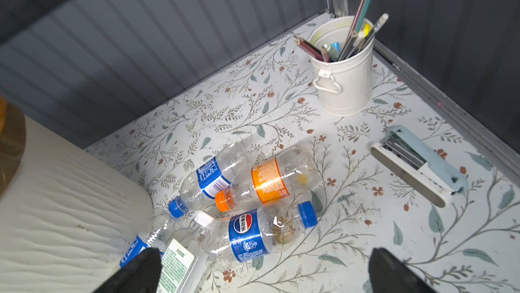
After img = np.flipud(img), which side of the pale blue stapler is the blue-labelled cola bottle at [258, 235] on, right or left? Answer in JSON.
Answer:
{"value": "left"}
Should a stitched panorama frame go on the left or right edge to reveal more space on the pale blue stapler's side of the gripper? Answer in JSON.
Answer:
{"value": "right"}
